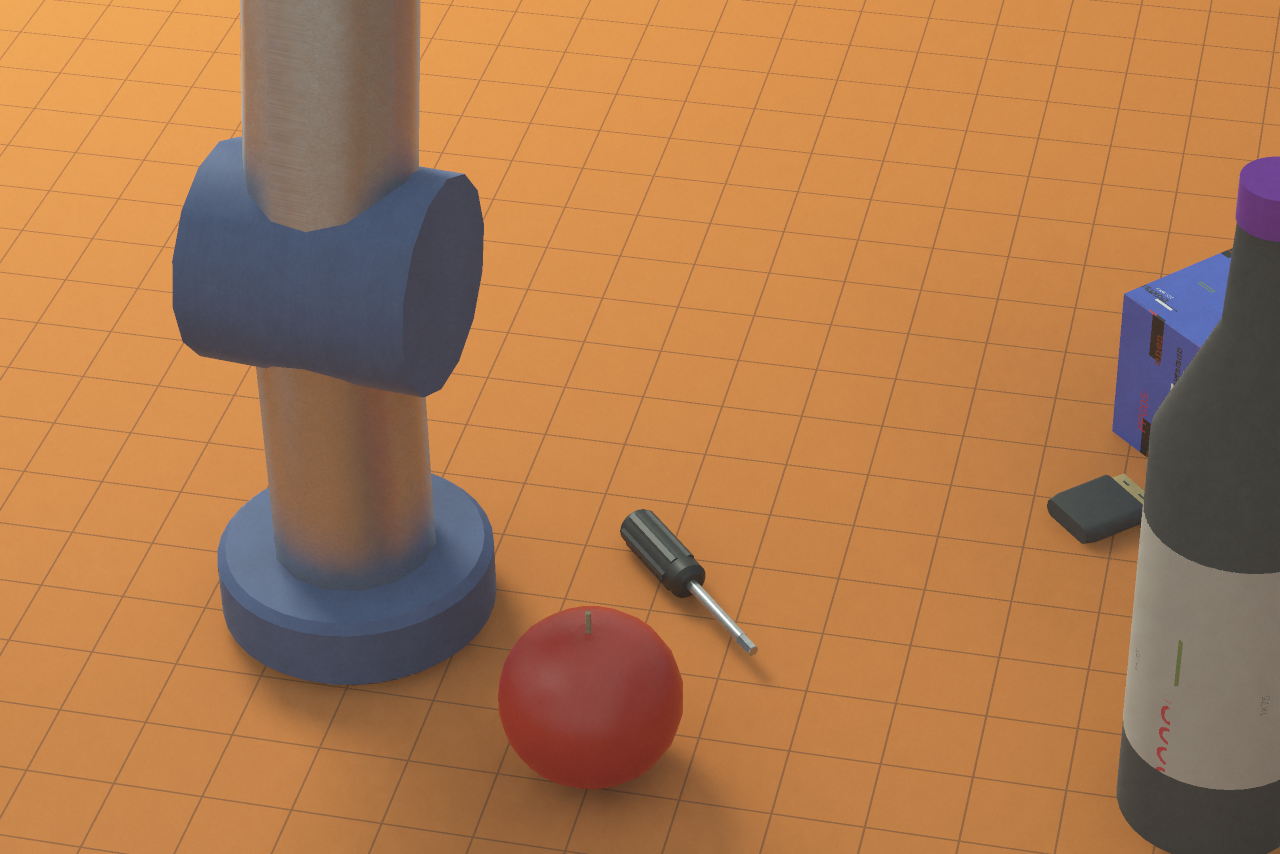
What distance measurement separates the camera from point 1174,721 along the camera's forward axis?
50.75 inches

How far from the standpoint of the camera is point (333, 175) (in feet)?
4.271

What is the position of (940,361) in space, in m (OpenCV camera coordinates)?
(0.146, -0.032, 1.604)

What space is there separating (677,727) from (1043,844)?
0.156m

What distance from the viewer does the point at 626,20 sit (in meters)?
1.876

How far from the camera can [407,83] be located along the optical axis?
1.305 m

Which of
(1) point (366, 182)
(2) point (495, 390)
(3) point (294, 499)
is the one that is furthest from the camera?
(2) point (495, 390)

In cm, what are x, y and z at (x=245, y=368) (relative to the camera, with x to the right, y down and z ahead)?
(-19.3, -2.9, 160.9)

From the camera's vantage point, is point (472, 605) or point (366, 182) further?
point (472, 605)

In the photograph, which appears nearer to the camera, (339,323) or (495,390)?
(339,323)

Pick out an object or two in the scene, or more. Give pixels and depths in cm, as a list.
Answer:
- plug (1098,508): 149.3 cm

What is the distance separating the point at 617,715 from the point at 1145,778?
8.39 inches

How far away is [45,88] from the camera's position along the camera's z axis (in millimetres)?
1827

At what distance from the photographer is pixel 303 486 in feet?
4.551

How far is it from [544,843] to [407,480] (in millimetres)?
169

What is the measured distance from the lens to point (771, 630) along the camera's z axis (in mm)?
1444

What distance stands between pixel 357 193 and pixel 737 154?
1.584ft

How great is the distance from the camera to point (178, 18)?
188.7 cm
